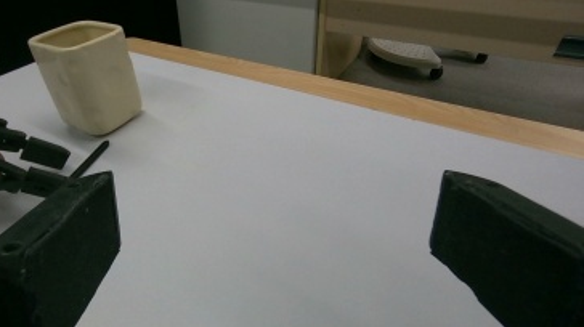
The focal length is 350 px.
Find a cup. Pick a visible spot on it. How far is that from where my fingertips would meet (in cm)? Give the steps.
Where the fingertips would meet: at (270, 183), depth ≈ 11.2 cm
Cup: at (85, 74), depth ≈ 35.4 cm
Ahead = object depth - fingertip depth = 35.4 - 11.2 = 24.2 cm
Right of the fingertips ≈ -16.9 cm
Down from the fingertips ≈ -9.7 cm
Distance = √(ahead² + right² + down²) = √(24.2² + (-16.9)² + (-9.7)²) = 31.1 cm
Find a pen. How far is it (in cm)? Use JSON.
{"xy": [90, 157], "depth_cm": 37.1}
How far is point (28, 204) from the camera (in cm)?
32.3
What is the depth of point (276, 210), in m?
0.297
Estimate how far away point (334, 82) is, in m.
0.512
